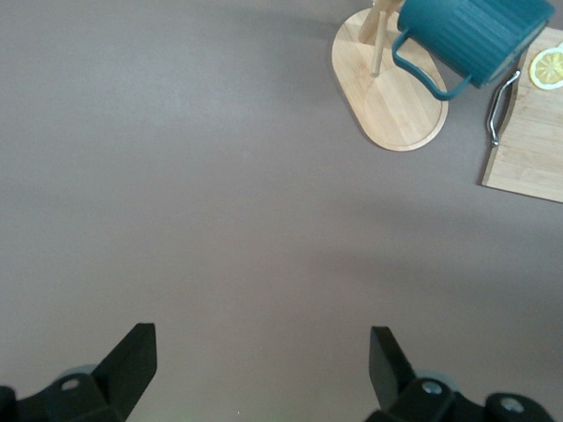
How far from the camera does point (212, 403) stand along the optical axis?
663mm

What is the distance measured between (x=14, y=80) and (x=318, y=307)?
1.997 ft

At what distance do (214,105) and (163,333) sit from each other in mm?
402

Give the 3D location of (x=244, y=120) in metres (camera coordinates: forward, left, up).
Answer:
(0.569, 0.057, 0.142)

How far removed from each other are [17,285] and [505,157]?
2.743 feet

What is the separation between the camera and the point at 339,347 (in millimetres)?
633

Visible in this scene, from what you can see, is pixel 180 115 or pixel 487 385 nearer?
pixel 180 115

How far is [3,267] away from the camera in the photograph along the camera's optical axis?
628 millimetres

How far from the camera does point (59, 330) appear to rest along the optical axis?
0.647m

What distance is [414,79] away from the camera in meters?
0.540

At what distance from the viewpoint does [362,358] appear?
0.636m

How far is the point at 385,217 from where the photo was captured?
589mm

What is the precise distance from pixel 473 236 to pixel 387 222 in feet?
0.474

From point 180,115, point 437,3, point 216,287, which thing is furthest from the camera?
point 216,287

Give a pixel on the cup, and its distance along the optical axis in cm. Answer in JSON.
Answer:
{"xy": [475, 29], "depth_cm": 28.8}

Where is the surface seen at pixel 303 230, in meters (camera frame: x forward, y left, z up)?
(0.598, -0.036, -0.032)

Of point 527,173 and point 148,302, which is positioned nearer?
point 527,173

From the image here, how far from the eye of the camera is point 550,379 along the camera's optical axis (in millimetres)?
630
